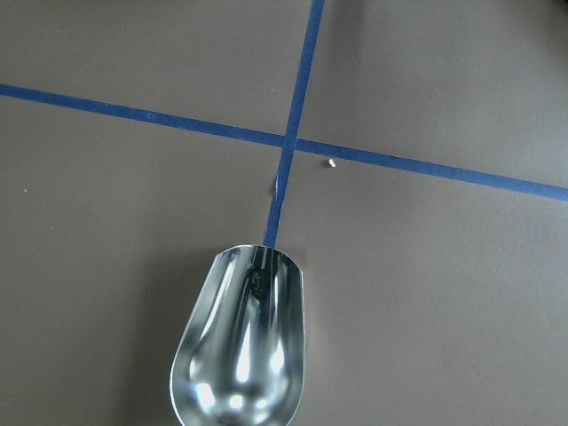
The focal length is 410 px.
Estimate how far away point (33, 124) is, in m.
0.355
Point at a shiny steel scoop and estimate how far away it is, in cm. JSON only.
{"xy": [237, 368], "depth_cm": 31.3}
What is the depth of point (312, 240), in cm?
34.1
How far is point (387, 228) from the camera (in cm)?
34.0
